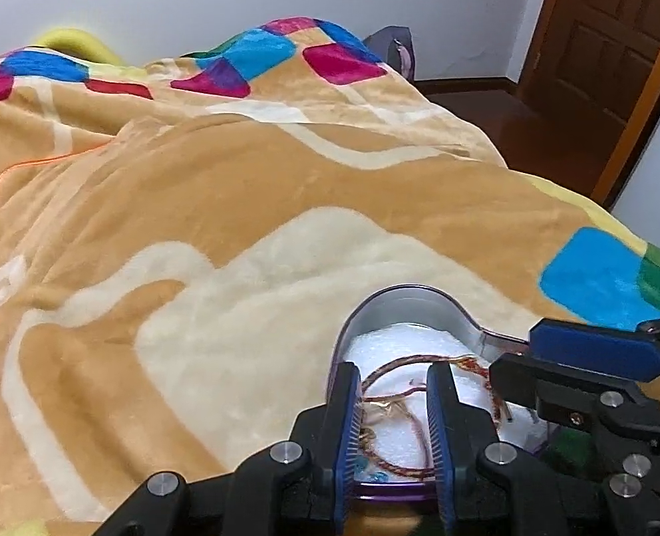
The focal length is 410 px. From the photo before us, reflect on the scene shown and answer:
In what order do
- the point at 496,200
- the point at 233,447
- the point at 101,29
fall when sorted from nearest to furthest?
the point at 233,447 < the point at 496,200 < the point at 101,29

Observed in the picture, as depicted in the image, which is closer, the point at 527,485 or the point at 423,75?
the point at 527,485

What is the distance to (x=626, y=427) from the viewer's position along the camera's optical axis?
7.6cm

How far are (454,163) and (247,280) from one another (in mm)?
190

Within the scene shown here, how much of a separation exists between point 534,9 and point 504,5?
18.1 cm

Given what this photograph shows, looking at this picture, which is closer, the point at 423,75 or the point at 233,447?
the point at 233,447

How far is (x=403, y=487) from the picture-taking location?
0.122 meters

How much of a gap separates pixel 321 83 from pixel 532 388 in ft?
1.880

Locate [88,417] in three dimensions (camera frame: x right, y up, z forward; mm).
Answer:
(-113, -66, 155)

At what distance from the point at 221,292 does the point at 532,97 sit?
2.171 metres

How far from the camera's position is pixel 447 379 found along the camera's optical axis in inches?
4.31

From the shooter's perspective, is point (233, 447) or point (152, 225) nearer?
point (233, 447)

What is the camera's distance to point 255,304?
0.212 metres

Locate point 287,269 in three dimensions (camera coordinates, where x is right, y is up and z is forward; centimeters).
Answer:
(-2.3, -0.1, 22.6)

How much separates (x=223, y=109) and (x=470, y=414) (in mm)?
533

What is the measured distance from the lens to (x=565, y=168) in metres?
1.502

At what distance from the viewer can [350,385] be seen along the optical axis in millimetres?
108

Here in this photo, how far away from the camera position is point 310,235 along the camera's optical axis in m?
0.239

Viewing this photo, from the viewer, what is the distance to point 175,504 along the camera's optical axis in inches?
2.52

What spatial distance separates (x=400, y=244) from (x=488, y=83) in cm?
210.4

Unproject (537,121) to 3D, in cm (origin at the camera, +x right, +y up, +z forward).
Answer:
(102.5, 75.6, 178.2)

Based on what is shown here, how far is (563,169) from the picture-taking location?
1492 mm

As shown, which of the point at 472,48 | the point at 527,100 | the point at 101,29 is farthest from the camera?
the point at 527,100
